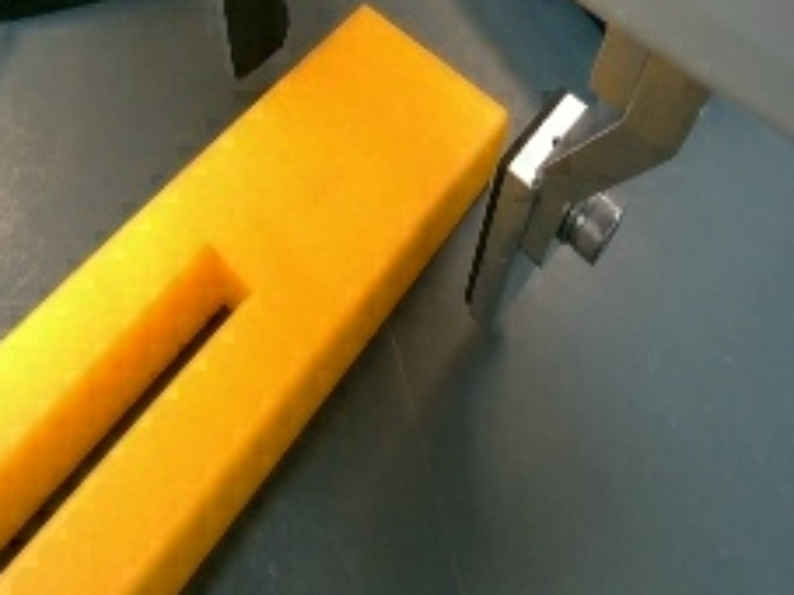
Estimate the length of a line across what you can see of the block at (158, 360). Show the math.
Physical size ≈ 5.6 cm
Edge pixels: (61, 286), (281, 453)
Size in the image = sqrt((281 - 61)^2 + (453 - 286)^2) = 276 px
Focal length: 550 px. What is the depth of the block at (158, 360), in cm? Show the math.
Depth = focal length * physical size / size in the image = 550 * 5.6 / 276 = 11.2 cm
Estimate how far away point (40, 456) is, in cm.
10.9
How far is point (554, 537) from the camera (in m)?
0.12
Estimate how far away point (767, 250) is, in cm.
15.0
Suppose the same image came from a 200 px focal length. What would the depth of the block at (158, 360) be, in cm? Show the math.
Depth = focal length * physical size / size in the image = 200 * 5.6 / 276 = 4.1 cm
